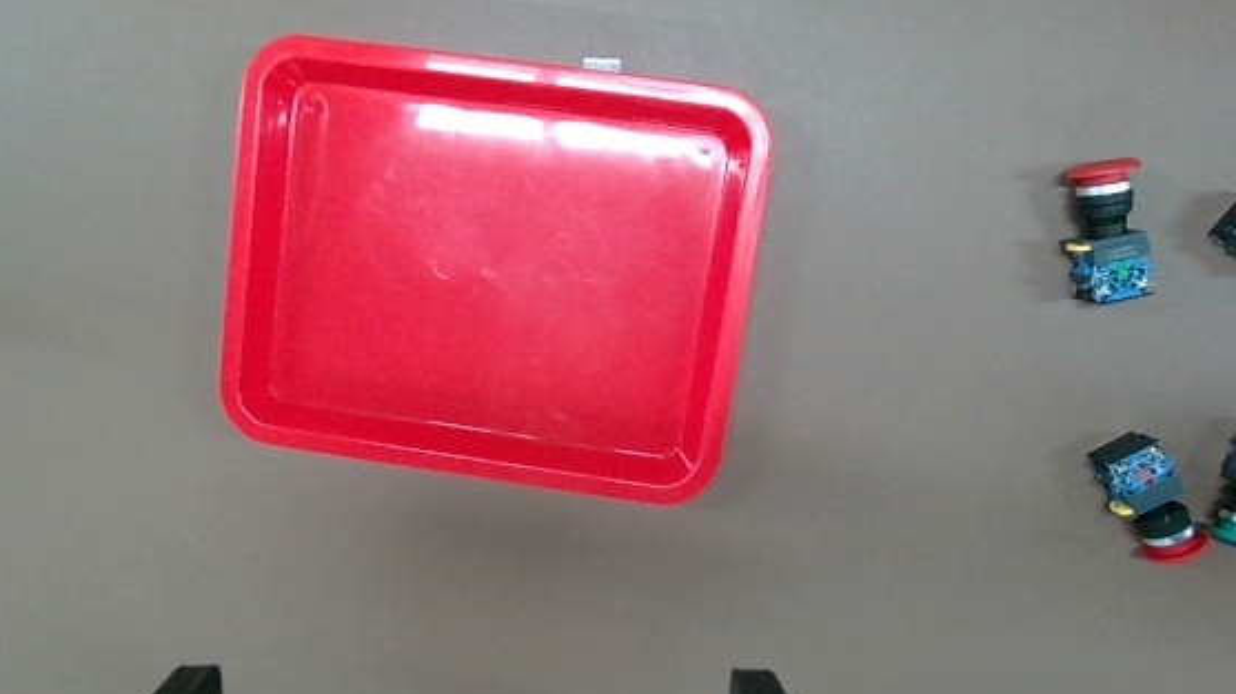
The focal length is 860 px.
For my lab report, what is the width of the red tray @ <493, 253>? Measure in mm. Roughly 331 mm.
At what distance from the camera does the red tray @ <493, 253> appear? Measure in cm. Roughly 57.0 cm.
